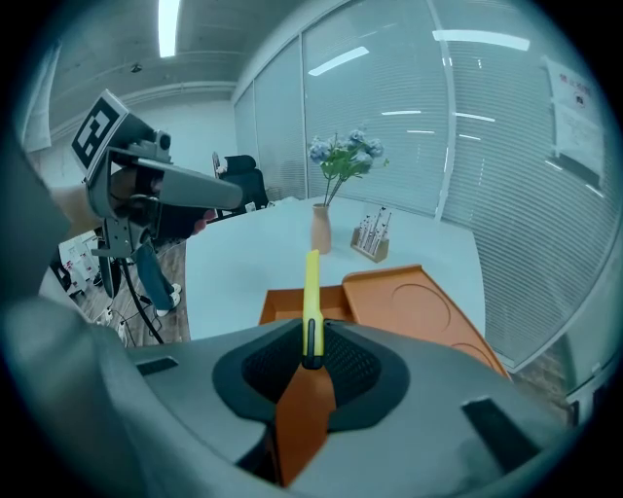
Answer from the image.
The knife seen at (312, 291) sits 5 in from the camera.
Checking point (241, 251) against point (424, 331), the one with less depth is point (424, 331).
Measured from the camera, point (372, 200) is 36 in away.
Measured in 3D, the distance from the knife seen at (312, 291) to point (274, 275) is 9 in.
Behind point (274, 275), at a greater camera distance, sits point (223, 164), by 87 in.
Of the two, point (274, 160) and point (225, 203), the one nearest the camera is point (225, 203).
